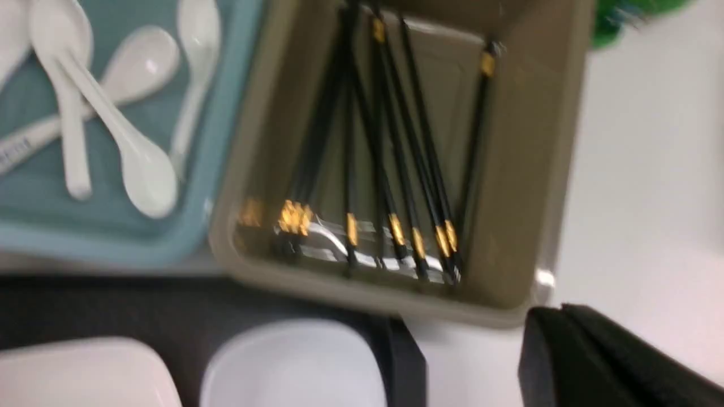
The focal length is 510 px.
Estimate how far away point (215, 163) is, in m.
0.317
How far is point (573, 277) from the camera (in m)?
0.434
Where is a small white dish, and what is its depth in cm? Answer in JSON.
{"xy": [300, 363], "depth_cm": 38.0}
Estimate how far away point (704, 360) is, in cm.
43.8
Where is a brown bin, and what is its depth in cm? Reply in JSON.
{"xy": [541, 27], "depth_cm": 41.2}
